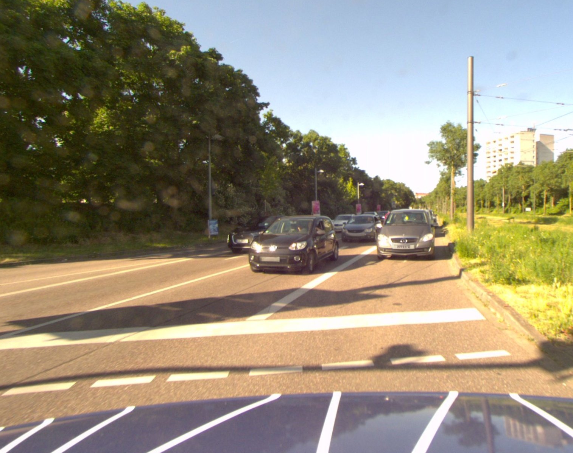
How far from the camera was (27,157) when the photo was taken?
46.3 feet

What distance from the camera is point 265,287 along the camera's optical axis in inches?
311

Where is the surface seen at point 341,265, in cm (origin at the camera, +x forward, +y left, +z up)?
(1027, -173, -115)

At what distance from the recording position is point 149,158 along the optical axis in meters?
19.2

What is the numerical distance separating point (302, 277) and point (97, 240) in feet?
42.7

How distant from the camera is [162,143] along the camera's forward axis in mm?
18613

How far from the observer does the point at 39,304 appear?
7.57 m

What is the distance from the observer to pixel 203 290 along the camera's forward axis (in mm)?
7961

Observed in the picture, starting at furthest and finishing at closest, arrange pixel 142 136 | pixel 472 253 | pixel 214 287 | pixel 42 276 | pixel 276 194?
pixel 276 194
pixel 142 136
pixel 42 276
pixel 472 253
pixel 214 287

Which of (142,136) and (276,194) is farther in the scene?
(276,194)

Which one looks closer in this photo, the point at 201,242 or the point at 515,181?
the point at 201,242

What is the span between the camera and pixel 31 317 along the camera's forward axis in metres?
6.54

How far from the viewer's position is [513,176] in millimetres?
50975

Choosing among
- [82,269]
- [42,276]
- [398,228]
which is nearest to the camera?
[398,228]

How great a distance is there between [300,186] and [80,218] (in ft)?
96.8

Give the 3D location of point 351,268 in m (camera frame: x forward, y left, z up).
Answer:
(9.78, -1.94, -1.21)

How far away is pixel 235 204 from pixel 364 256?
18195mm

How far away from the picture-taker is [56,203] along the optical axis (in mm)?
17631

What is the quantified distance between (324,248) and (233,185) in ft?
68.7

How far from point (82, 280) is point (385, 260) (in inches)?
337

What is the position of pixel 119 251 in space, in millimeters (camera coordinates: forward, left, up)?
(16123, 6934, -1040)

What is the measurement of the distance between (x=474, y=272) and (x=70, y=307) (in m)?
7.87

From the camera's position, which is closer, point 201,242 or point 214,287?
point 214,287
